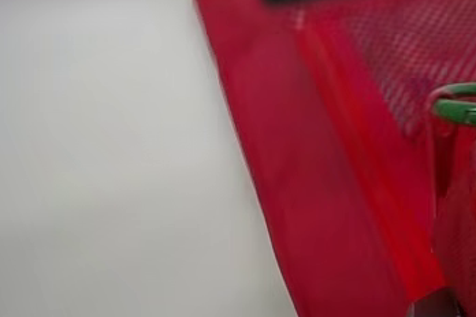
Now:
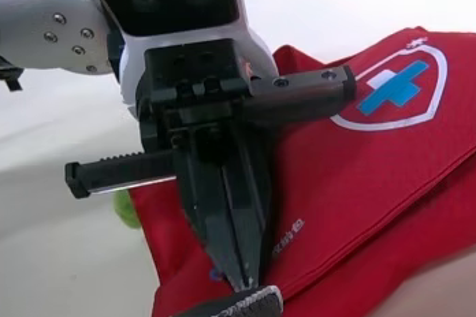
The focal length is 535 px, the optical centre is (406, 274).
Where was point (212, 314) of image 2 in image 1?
on the gripper
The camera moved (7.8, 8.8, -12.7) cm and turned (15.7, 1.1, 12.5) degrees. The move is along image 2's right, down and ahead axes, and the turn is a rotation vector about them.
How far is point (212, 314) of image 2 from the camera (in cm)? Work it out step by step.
Match in image 1: it moves with the camera, so can't triangulate
Estimated depth ≈ 7.8 cm
